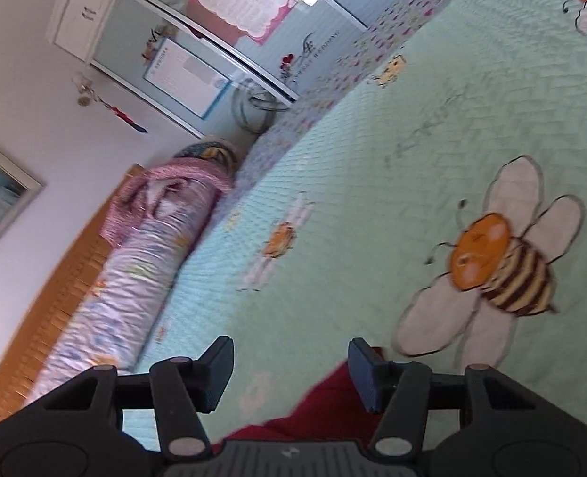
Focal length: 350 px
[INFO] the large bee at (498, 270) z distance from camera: 0.5 ft
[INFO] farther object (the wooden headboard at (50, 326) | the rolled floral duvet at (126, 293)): the wooden headboard
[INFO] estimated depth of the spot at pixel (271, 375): 0.9 ft
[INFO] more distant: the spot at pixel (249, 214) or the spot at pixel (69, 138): the spot at pixel (69, 138)
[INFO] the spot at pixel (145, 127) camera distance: 7.4 ft
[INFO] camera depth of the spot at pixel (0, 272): 4.1 ft
